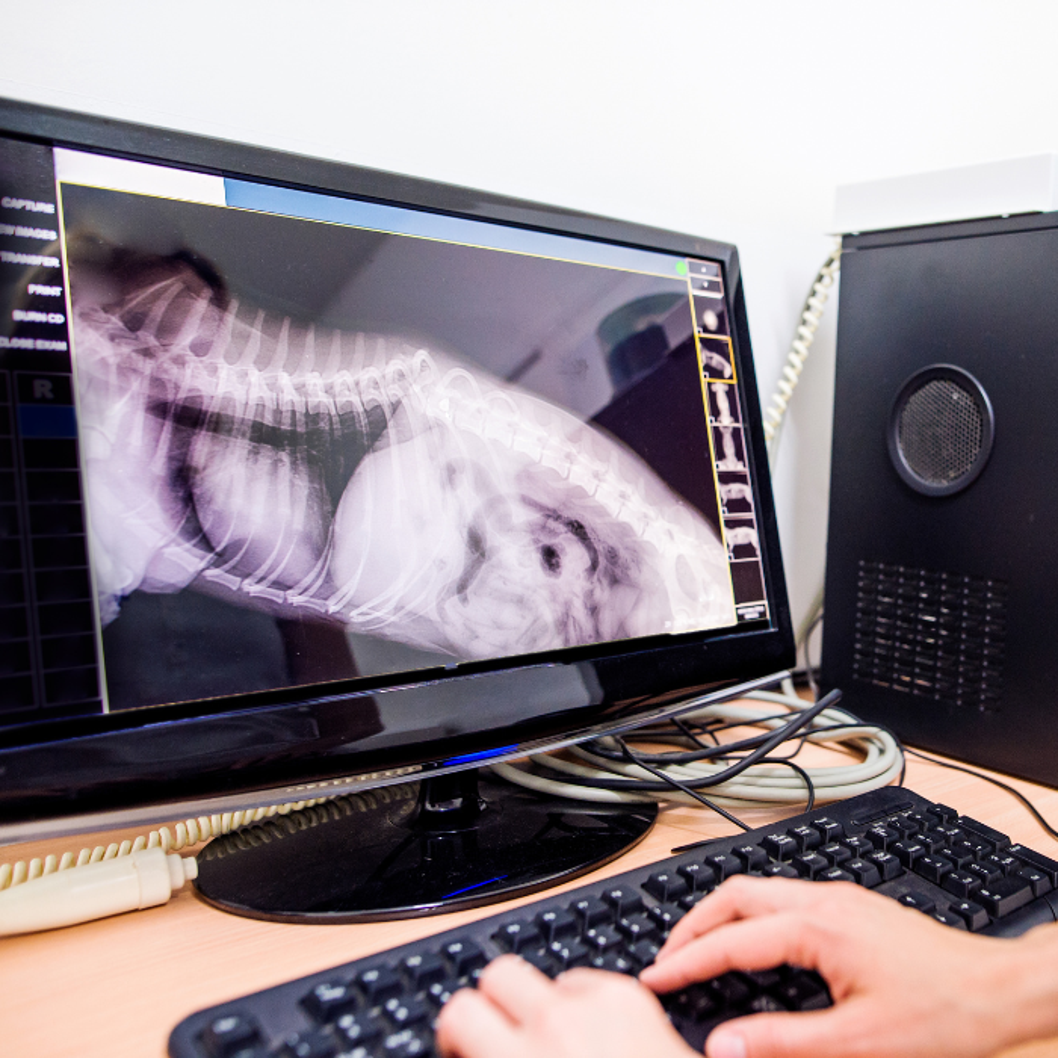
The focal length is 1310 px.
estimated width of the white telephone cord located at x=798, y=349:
0.013 metres
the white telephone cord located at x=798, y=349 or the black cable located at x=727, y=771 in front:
The black cable
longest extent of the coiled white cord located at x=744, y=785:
0.256 metres
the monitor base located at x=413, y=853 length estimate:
0.256 metres
